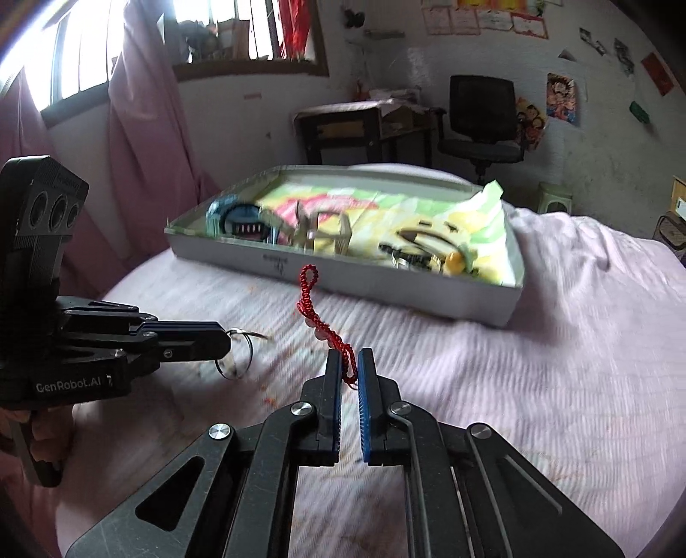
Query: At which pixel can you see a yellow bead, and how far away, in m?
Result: (454,259), 0.205 metres
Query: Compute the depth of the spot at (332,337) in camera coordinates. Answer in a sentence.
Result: Relative to the camera, the spot at (332,337) sits at a depth of 0.129 metres.
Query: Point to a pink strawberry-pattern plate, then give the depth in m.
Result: I don't see a pink strawberry-pattern plate.
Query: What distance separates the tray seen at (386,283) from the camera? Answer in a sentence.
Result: Looking through the camera, the tray seen at (386,283) is about 0.177 metres away.
